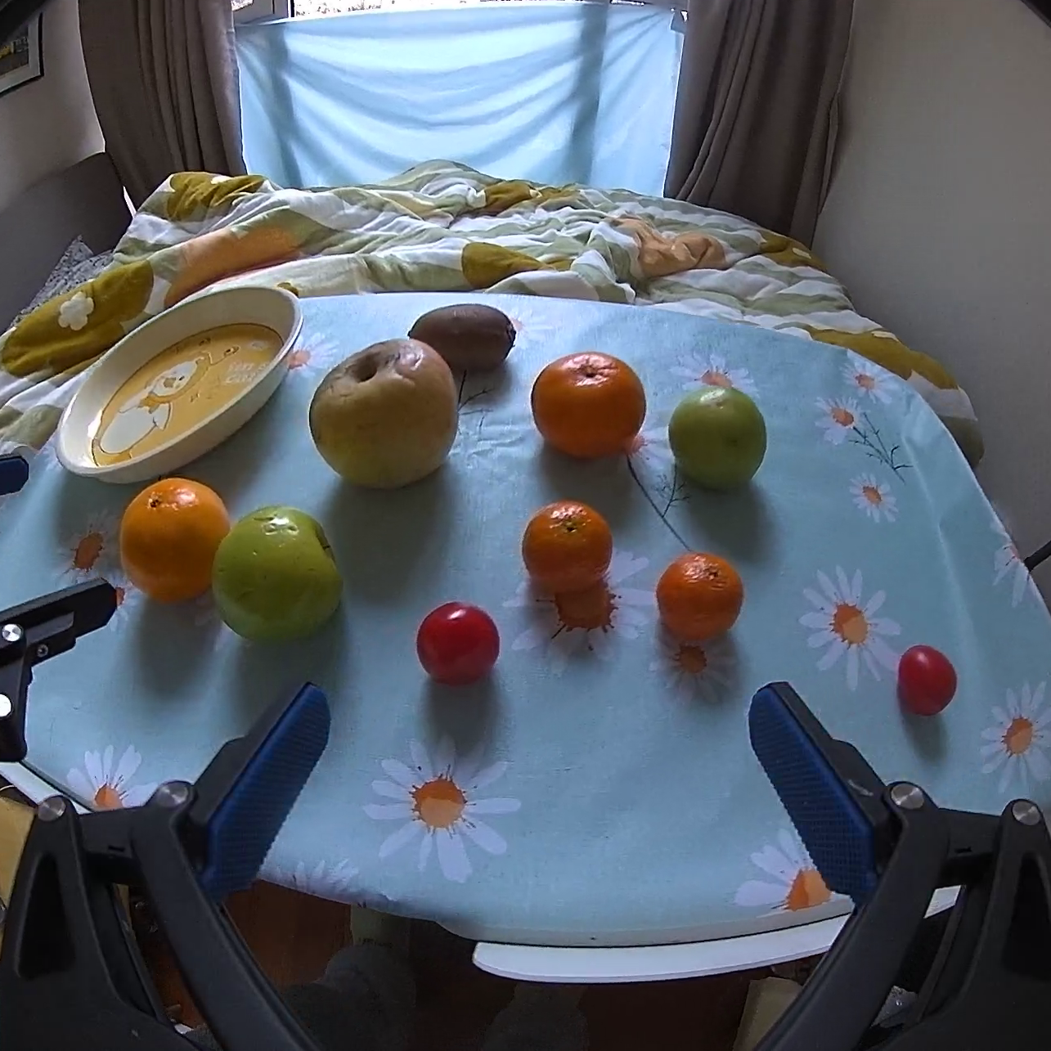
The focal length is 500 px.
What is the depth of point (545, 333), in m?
0.33
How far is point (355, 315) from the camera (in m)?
0.34
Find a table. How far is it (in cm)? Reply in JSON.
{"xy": [617, 839], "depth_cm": 15.6}
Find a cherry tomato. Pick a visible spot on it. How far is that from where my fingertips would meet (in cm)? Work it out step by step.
Where the fingertips would meet: pixel (540, 684), depth ≈ 12.9 cm
Cherry tomato: pixel (457, 643), depth ≈ 17.2 cm
Ahead = object depth - fingertip depth = 17.2 - 12.9 = 4.3 cm
Right of the fingertips ≈ -2.9 cm
Down from the fingertips ≈ -0.2 cm
Distance = sqrt(ahead^2 + right^2 + down^2) = sqrt(4.3^2 + (-2.9)^2 + (-0.2)^2) = 5.2 cm
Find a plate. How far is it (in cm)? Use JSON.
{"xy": [179, 385], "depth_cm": 28.2}
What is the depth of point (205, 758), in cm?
16.0
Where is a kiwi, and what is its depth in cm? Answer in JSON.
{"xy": [463, 338], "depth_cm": 27.5}
